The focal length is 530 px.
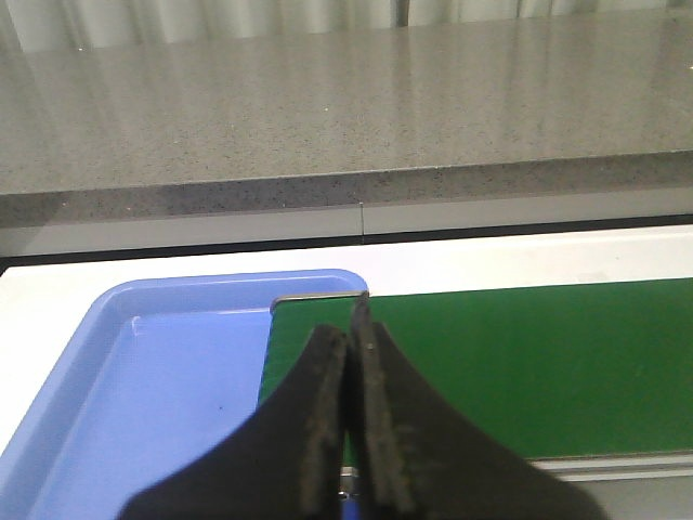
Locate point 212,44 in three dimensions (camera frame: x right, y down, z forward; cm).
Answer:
(-26.7, -37.8, 105.7)

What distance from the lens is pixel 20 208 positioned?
1.900 ft

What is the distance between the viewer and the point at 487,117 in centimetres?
65.7

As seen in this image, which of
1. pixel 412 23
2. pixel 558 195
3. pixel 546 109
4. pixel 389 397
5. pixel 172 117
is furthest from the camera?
pixel 412 23

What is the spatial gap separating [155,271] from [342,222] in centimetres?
21.6

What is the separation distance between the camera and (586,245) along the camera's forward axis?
584mm

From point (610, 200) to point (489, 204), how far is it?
0.427ft

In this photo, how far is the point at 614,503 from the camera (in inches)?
12.87

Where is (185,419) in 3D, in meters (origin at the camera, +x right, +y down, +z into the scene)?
(-0.128, 0.145, 0.422)

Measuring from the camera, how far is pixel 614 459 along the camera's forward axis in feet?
1.000

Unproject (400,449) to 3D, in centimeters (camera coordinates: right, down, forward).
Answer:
(0.7, 2.7, 6.7)

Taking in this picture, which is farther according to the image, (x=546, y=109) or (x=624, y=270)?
(x=546, y=109)

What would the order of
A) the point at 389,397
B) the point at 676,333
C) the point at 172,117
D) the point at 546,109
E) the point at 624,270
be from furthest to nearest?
the point at 172,117, the point at 546,109, the point at 624,270, the point at 676,333, the point at 389,397

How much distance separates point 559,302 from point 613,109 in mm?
341

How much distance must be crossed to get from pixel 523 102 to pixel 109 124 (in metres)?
0.551

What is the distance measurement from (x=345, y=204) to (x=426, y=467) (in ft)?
1.726

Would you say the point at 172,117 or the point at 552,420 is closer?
the point at 552,420

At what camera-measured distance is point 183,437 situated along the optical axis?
0.408 metres

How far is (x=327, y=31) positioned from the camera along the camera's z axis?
3.634ft

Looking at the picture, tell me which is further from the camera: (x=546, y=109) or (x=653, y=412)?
(x=546, y=109)

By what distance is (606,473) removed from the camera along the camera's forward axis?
309mm

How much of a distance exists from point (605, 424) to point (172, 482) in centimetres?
32.3

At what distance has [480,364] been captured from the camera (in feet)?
1.198
